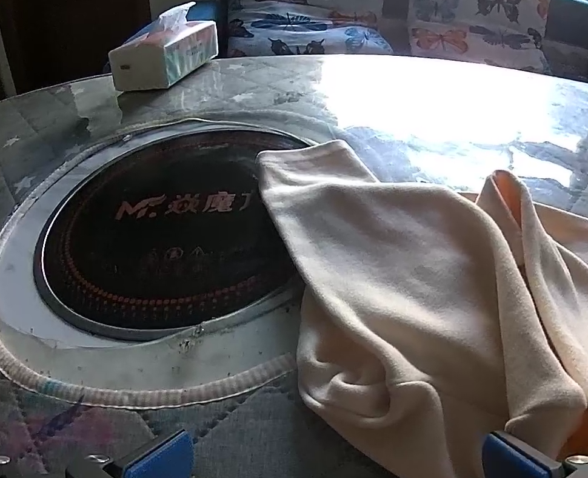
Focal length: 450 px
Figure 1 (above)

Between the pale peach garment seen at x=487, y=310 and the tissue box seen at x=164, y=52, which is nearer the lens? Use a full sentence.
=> In the comparison between the tissue box seen at x=164, y=52 and the pale peach garment seen at x=487, y=310, the closer to the camera is the pale peach garment.
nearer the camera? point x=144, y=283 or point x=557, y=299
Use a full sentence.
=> Of point x=144, y=283 and point x=557, y=299, the lower depth value goes to point x=557, y=299.
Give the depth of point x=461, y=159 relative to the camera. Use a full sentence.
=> Point x=461, y=159 sits 356 mm from the camera.
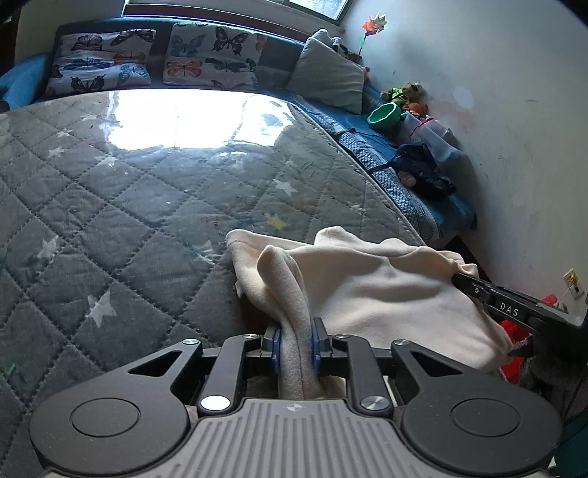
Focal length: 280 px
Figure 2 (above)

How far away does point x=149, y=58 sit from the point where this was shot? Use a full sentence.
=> Relative to the camera, point x=149, y=58 sits at a depth of 1103 mm.
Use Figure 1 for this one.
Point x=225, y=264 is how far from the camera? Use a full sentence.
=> The depth of point x=225, y=264 is 272 mm.
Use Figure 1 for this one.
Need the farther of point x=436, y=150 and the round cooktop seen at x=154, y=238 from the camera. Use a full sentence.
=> Checking point x=436, y=150 against the round cooktop seen at x=154, y=238, the farther from the camera turns out to be point x=436, y=150.
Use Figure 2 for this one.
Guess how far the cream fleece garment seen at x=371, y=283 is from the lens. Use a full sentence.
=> The distance from the camera to the cream fleece garment seen at x=371, y=283 comes out to 203 mm.
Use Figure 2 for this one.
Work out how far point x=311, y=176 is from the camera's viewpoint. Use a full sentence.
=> The distance from the camera to point x=311, y=176 comes out to 329 mm.
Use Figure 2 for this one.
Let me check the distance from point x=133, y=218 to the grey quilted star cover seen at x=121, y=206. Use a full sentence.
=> The distance from point x=133, y=218 to the grey quilted star cover seen at x=121, y=206 is 20 mm.
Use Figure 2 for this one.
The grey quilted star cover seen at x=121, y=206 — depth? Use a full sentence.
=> The grey quilted star cover seen at x=121, y=206 is at a depth of 192 mm.
